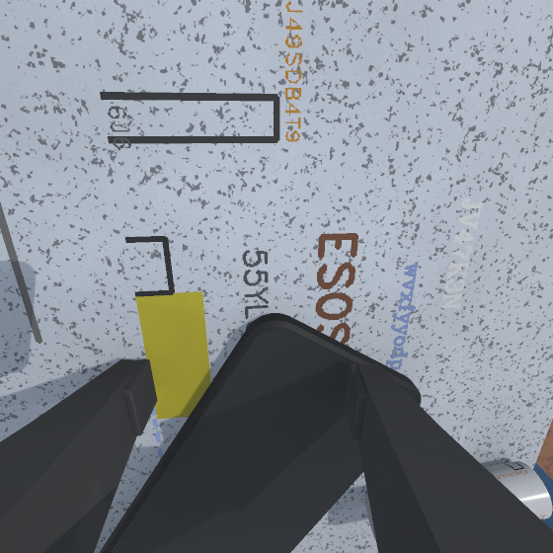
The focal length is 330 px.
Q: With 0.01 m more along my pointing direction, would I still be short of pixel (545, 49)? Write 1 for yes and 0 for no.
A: 1
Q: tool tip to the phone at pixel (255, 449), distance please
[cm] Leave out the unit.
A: 2.9
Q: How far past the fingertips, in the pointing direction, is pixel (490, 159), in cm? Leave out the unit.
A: 2.0
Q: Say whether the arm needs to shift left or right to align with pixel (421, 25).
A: right
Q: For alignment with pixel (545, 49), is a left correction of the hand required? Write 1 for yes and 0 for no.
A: 0
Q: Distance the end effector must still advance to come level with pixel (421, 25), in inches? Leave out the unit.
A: 0.7
